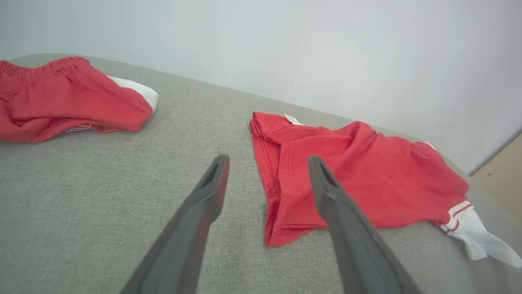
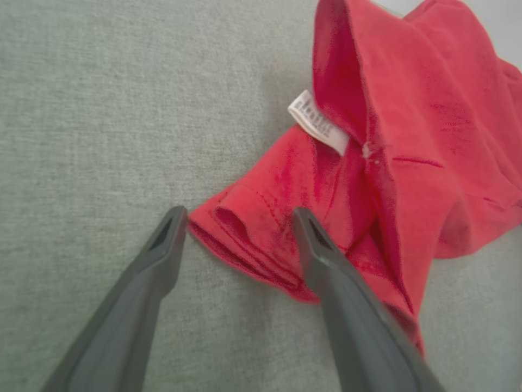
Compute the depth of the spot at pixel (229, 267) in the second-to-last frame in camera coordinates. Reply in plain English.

Close to 16.1 cm.

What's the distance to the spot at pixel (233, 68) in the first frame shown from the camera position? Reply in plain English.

57.8 cm or so.

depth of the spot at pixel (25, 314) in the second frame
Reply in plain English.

That's 7.1 cm.

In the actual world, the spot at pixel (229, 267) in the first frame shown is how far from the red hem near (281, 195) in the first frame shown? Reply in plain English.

About 7.6 cm.

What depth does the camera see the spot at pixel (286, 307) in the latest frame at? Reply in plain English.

It's 11.6 cm away.

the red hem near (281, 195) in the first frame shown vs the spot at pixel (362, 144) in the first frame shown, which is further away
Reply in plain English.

It would be the spot at pixel (362, 144) in the first frame shown.

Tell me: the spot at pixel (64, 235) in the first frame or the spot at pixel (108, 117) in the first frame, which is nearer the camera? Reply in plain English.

The spot at pixel (64, 235) in the first frame.

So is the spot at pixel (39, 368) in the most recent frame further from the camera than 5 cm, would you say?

yes

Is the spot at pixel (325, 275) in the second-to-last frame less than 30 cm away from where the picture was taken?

yes

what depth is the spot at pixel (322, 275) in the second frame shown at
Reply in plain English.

Estimated at 8.1 cm.

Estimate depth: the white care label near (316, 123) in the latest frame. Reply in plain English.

It's about 13.0 cm away.

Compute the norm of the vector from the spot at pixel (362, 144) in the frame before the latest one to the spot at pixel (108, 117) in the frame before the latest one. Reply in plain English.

Best guess: 34.0 cm.

